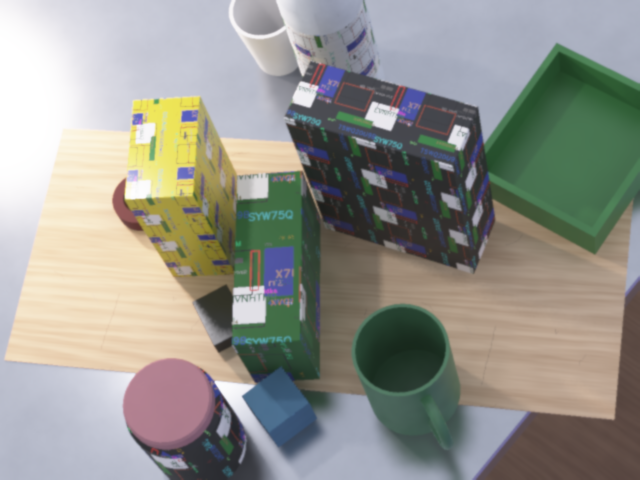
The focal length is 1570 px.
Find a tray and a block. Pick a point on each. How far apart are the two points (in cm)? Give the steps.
Tray: at (569, 149), depth ≈ 145.5 cm
Block: at (279, 406), depth ≈ 135.3 cm
Offset across the image ≈ 35.1 cm
Depth offset = 145.5 - 135.3 = 10.2 cm
Straight-line distance = √(offset across the image² + depth offset²) = √(35.1² + 10.2²) = 36.6 cm
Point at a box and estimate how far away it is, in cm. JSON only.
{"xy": [182, 186], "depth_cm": 131.9}
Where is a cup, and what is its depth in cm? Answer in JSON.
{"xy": [260, 23], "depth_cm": 153.8}
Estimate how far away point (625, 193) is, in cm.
139.2
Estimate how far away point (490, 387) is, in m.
1.374
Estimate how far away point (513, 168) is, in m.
1.456
